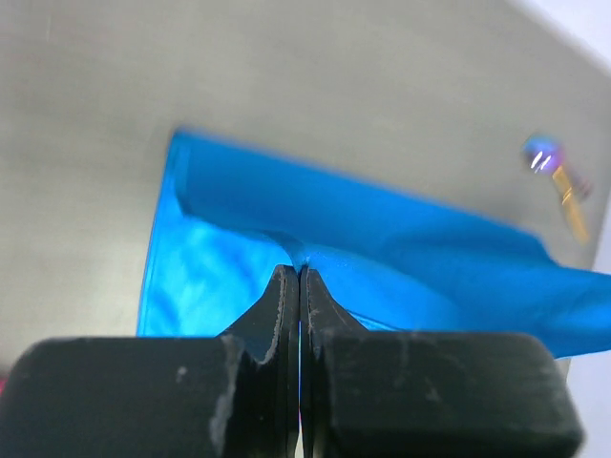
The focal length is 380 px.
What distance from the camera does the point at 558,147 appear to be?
556 mm

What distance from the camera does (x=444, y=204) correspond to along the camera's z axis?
1.499 feet

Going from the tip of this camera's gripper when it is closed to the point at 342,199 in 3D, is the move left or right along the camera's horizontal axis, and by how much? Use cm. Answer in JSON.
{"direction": "right", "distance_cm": 4.0}

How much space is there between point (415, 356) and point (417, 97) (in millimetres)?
432

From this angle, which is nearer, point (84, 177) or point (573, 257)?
point (84, 177)

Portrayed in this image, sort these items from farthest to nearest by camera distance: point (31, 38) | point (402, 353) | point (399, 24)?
point (399, 24)
point (31, 38)
point (402, 353)

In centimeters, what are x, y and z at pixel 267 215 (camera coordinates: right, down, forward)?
(-3.6, -1.5, 35.1)

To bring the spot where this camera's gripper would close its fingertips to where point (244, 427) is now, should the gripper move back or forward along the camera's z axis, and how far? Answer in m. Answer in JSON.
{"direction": "back", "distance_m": 0.108}

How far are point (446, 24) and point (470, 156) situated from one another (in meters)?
0.157

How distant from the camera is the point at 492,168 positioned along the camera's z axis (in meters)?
0.492

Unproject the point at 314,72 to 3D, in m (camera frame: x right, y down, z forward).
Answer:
(0.008, -0.151, 0.354)

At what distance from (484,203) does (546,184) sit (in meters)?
0.143

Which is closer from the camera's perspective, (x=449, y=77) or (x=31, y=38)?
(x=31, y=38)

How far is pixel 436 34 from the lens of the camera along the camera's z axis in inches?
16.48

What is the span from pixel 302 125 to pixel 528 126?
1.168ft

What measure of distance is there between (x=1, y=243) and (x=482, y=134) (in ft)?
1.661

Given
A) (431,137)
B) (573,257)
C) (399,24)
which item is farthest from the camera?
(573,257)

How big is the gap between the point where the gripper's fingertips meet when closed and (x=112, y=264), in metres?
0.209

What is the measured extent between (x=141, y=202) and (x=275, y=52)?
0.575 ft

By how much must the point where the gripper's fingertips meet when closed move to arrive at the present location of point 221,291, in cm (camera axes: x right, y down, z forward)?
(-7.2, 3.5, 18.2)

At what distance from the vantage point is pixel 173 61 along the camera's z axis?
295 mm

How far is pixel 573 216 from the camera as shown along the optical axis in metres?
0.603

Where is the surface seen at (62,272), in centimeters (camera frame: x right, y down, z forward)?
(-18.3, 3.1, 27.9)

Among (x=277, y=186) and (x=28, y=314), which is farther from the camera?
(x=277, y=186)

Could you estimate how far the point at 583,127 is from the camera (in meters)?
0.584

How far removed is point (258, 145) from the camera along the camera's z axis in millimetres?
338

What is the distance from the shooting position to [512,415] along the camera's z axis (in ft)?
0.098
